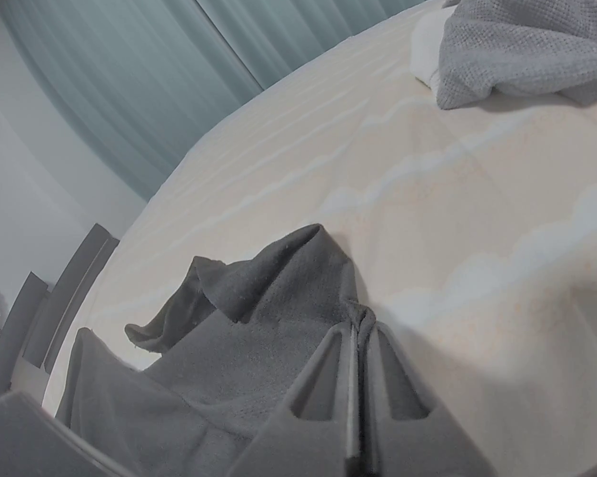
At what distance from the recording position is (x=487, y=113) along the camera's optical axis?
0.107 metres

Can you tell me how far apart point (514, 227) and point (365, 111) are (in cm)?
18.2

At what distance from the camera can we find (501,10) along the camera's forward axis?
75 mm

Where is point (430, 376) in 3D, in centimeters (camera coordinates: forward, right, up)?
(6.9, 4.0, -4.7)

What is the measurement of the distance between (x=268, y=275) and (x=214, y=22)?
4.908ft

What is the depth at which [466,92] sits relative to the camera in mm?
111

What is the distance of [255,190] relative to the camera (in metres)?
0.249

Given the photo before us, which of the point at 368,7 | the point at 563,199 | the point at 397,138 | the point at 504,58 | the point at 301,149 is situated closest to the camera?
the point at 563,199

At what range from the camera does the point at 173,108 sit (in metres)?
1.451

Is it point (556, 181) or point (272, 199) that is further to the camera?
point (272, 199)

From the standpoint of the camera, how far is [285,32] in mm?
992

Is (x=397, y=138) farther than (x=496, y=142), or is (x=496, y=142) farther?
(x=397, y=138)

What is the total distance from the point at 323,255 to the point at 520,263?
8.1 centimetres

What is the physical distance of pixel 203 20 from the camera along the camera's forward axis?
990 millimetres

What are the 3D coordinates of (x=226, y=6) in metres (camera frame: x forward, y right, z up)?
(0.923, -0.436, 1.134)

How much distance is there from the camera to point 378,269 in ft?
0.344

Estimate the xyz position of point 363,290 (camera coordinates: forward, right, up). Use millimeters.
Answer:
(103, 27, -23)

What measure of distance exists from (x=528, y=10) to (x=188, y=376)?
0.966 ft

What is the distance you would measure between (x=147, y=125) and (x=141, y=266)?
5.609ft

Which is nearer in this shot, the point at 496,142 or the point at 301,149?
the point at 496,142

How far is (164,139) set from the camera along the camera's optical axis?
1664mm

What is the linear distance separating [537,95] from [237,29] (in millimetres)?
1438

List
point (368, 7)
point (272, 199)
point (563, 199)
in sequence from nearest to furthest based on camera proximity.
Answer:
point (563, 199) → point (272, 199) → point (368, 7)
